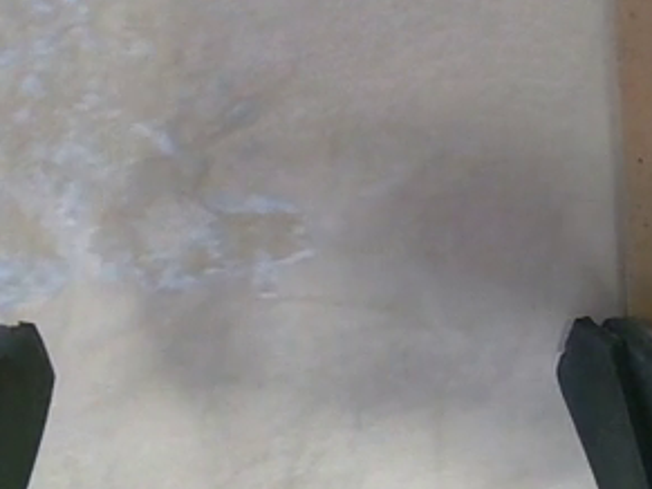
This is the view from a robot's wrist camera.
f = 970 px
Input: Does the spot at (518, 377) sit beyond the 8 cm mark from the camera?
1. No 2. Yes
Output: 2
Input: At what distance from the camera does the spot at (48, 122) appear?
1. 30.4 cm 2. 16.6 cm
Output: 2
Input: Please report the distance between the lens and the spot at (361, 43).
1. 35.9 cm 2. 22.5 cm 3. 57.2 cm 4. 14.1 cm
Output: 4
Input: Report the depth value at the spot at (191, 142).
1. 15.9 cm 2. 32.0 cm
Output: 1
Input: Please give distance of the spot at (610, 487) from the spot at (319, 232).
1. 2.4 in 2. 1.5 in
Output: 1
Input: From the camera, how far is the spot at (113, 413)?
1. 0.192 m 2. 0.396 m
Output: 1
